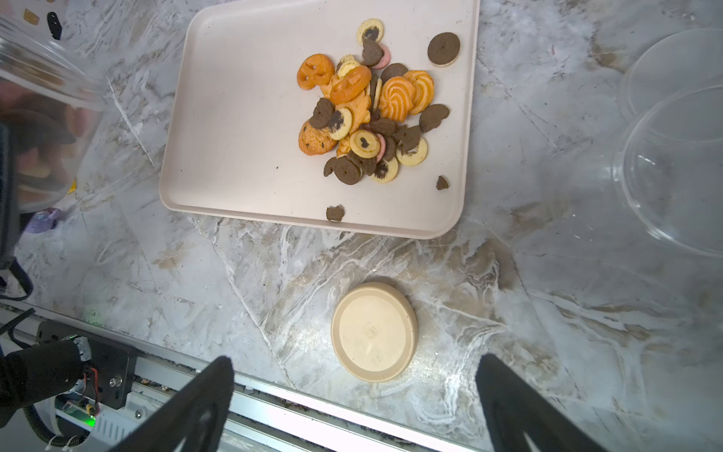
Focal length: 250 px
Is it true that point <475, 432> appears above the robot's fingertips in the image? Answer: no
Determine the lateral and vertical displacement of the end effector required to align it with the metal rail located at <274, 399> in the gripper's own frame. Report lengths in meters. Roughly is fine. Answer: left by 0.09 m; down by 0.20 m
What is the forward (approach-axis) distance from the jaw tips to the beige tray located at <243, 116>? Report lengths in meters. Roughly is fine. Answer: around 0.28 m
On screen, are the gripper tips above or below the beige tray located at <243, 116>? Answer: below
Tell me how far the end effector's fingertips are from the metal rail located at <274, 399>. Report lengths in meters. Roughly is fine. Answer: around 0.24 m
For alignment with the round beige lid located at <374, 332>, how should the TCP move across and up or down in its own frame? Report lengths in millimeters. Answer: right by 16 mm; down by 102 mm
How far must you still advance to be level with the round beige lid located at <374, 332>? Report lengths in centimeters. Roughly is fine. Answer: around 11 cm
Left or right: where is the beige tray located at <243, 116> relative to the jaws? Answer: left
